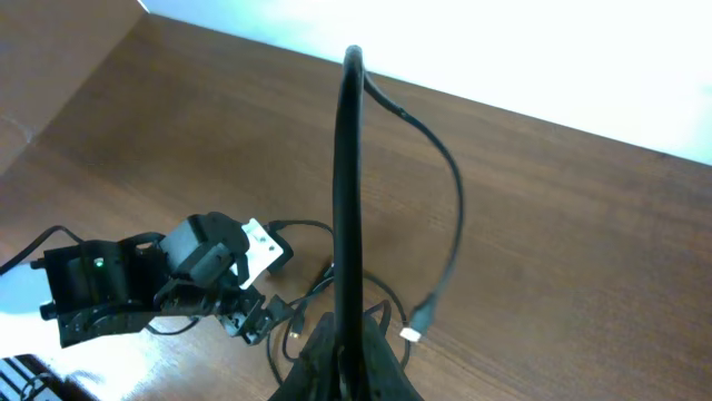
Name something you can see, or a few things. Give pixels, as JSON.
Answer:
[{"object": "lifted cable", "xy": [350, 167]}]

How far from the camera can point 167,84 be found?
0.821m

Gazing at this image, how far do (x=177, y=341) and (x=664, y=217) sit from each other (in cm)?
75.5

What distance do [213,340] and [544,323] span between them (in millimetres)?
487

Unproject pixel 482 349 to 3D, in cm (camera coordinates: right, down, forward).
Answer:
(17.6, 20.3, 48.8)

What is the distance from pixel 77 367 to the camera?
0.586 metres

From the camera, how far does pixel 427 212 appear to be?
1.908 feet

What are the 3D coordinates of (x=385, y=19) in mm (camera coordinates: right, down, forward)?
(53, -294, 587)

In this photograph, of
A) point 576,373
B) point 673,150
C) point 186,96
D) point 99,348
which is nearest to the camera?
point 576,373

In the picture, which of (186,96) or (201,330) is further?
(186,96)

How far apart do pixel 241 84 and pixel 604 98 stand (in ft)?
2.172

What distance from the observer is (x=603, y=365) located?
45.5 centimetres

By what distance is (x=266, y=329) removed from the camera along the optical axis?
17.95 inches

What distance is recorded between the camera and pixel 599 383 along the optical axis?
0.448 meters

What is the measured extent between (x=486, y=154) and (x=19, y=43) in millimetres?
962

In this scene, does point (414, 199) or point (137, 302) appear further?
point (414, 199)

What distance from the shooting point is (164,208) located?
2.236 feet

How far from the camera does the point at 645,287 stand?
48.1 centimetres
